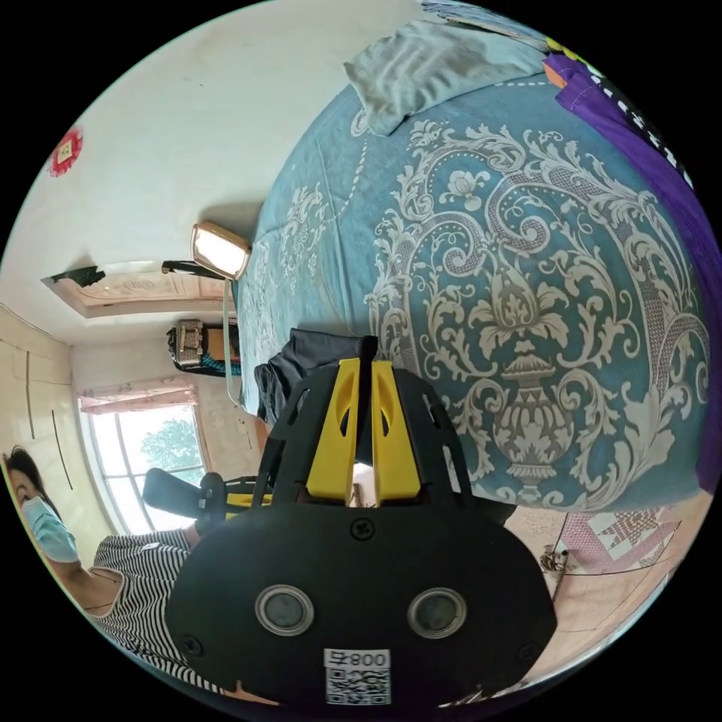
The distance of the surface at 413,353 from the surface at 233,272 is about 154.4 centimetres.
The distance of the surface at 212,404 from the surface at 495,357 is about 402.3 centimetres.
The distance of the surface at 260,300 from the surface at 449,365 is about 92.0 centimetres.
The photo places the surface at 212,404 at a depth of 305.8 centimetres.
From the lens, the surface at 449,365 is about 23.3 centimetres away.
The surface at 233,272 is at a depth of 125.2 centimetres.
Looking at the surface at 260,300 and the surface at 430,313, the one further back is the surface at 260,300.
The distance from the camera to the surface at 413,353 comes out to 27.2 centimetres.
